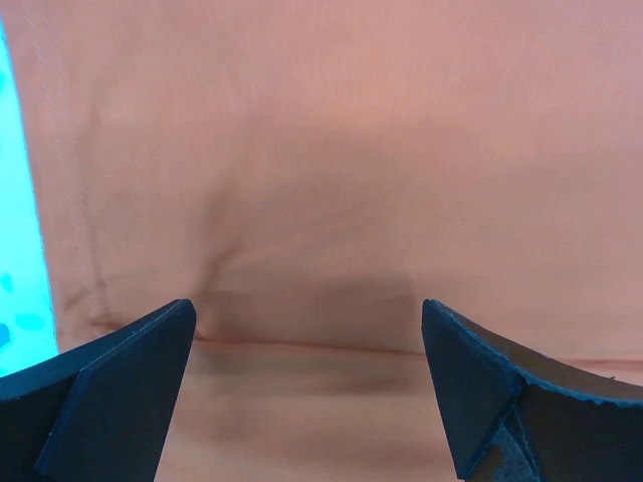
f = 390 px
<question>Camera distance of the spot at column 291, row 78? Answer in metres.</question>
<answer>0.149 metres.</answer>
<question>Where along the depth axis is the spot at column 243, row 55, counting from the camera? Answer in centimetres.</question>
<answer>14.8 centimetres.</answer>
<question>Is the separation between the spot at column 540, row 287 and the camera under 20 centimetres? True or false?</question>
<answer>True.</answer>
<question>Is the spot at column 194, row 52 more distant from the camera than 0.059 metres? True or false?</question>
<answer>True.</answer>
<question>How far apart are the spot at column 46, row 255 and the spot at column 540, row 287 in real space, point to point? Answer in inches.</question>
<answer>8.1 inches.</answer>
